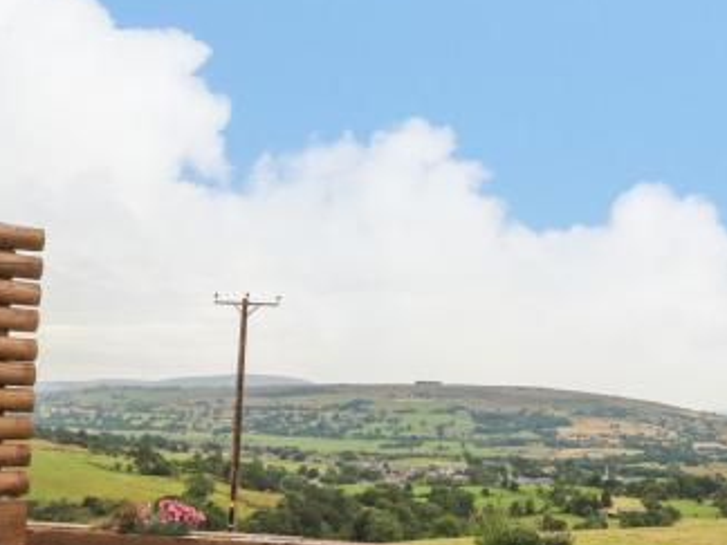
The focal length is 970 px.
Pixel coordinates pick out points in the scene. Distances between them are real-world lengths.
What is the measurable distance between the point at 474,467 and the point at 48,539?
46043 millimetres

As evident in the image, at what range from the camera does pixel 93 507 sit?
69.8 ft

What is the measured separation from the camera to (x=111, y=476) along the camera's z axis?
3138 centimetres

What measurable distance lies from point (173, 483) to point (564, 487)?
13.3 metres

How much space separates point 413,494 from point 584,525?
34.1ft

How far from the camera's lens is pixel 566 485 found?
33.9m

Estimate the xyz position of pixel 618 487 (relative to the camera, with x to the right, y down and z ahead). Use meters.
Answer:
(9.52, 8.06, 34.88)

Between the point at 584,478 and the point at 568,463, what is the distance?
70.2 ft

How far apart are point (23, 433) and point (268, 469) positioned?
120 ft

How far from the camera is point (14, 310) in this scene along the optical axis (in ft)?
22.5

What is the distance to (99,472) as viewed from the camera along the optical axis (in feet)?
106

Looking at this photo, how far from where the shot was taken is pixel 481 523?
8.69 m

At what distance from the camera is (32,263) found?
6.96 m

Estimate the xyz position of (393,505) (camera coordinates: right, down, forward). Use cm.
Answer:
(82, 623, 2538)

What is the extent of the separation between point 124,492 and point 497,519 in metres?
22.2

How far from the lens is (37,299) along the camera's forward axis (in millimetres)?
6917

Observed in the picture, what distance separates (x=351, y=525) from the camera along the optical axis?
2281 cm

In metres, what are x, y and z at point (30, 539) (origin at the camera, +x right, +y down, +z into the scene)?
(-3.27, 2.67, 9.84)
